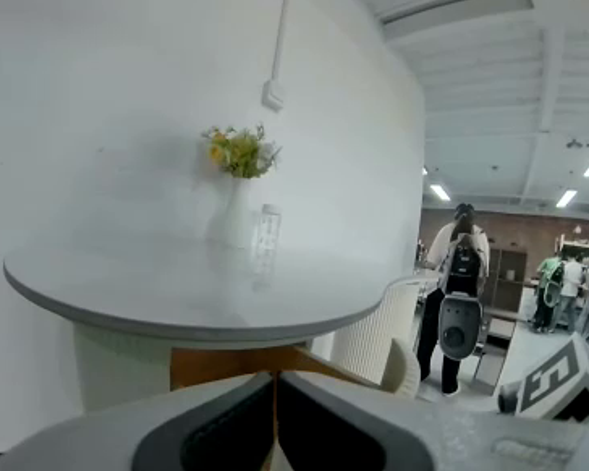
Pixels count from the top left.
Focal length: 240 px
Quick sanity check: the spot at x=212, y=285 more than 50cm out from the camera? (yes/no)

No

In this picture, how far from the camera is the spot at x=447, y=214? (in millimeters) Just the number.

6175

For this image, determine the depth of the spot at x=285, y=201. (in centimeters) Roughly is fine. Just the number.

100

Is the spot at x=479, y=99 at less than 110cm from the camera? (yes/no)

No

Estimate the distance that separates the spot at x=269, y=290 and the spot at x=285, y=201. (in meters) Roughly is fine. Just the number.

0.79

